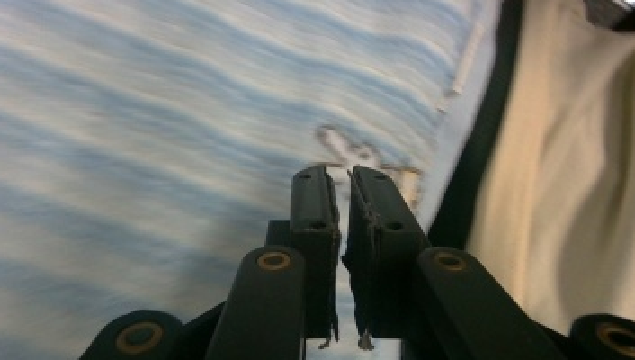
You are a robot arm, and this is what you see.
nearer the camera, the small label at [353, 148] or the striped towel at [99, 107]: the striped towel
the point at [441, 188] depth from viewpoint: 0.155 metres
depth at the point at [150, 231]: 0.117 metres
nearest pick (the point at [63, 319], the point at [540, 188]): the point at [63, 319]
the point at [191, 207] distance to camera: 0.122 metres
